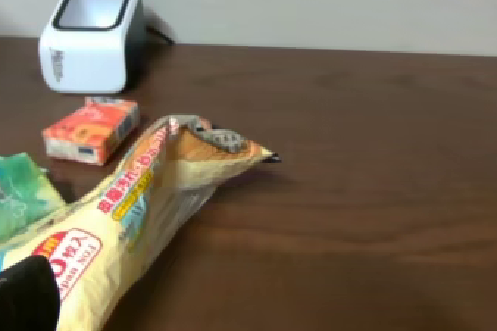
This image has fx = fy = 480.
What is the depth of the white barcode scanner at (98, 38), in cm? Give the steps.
Real size ≈ 10.3 cm
Opposite edges: (40, 38), (143, 38)
Size in the image = 143 − 40 = 103 px
Depth = focal length × real size / size in the image = 480 × 10.3 / 103 = 48.0 cm
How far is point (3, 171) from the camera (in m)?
0.31
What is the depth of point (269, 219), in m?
0.34
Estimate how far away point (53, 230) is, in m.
0.24
